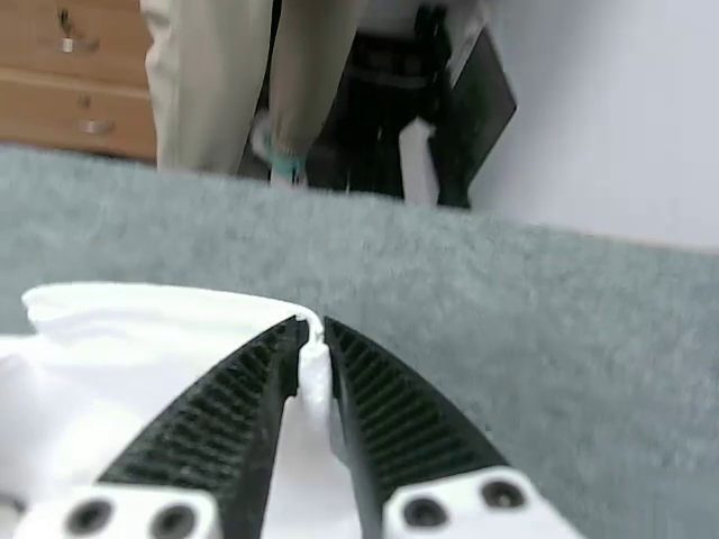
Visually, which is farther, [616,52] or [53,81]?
[53,81]

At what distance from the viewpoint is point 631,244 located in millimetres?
336

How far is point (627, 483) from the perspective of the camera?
0.848ft

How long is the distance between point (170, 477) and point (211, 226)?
24.0cm

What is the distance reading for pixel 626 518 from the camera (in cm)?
24.9

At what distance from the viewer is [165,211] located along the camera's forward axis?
0.310 m

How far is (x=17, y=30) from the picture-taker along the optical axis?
32.97 inches

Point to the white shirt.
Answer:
(136, 338)

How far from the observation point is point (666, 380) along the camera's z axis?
28.9 centimetres

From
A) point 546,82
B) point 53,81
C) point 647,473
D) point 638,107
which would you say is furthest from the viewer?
point 53,81

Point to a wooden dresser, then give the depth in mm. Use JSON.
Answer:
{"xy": [67, 79], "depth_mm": 916}

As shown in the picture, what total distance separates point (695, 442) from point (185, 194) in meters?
0.323

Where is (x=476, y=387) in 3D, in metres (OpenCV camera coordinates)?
(0.066, 0.067, 0.272)

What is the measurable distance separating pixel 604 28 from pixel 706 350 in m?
0.396

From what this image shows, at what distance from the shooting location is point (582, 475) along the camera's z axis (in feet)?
0.844

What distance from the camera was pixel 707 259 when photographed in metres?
0.337

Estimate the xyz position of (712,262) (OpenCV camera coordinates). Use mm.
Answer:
(237, 0, 337)

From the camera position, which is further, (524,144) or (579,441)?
(524,144)

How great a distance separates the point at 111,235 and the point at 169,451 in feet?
0.792
